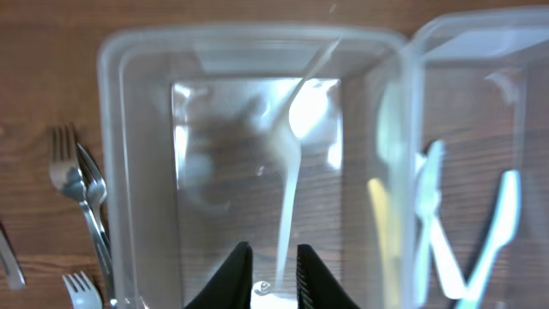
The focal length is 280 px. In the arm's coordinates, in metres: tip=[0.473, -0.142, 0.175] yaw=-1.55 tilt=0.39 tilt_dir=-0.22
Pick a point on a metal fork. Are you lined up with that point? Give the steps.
Metal fork: at (65, 172)
Going straight down, the gripper lands at: (257, 176)
Gap right in the picture ≈ -0.178 m
Gap up in the picture ≈ 0.005 m
Picture right, in the arm's axes = (cos(yaw), sin(yaw)) = (cos(-1.55), sin(-1.55)) = (0.021, -1.000)
Picture up, in the arm's axes = (-sin(yaw), cos(yaw)) = (1.000, 0.021)
Move = gap right × picture right + gap up × picture up = -0.178 × (0.021, -1.000) + 0.005 × (1.000, 0.021) = (0.001, 0.178) m
New position = tip + move = (0.473, -0.142) + (0.001, 0.178) = (0.474, 0.036) m
Length of the move = √(0.001² + 0.178²) = 0.178 m
Lined up (within 0.02 m)? 0.178 ≥ 0.02, so no
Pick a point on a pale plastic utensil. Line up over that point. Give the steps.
Pale plastic utensil: at (502, 232)
Going straight down, the gripper lands at: (257, 176)
Gap right in the picture ≈ 0.253 m
Gap up in the picture ≈ -0.059 m
Picture right, in the arm's axes = (cos(yaw), sin(yaw)) = (cos(-1.55), sin(-1.55)) = (0.021, -1.000)
Picture up, in the arm's axes = (-sin(yaw), cos(yaw)) = (1.000, 0.021)
Move = gap right × picture right + gap up × picture up = 0.253 × (0.021, -1.000) + (-0.059) × (1.000, 0.021) = (-0.054, -0.254) m
New position = tip + move = (0.473, -0.142) + (-0.054, -0.254) = (0.419, -0.396) m
Length of the move = √((-0.054)² + (-0.254)²) = 0.260 m
Lined up before the move (within 0.02 m)? 0.260 ≥ 0.02, so no
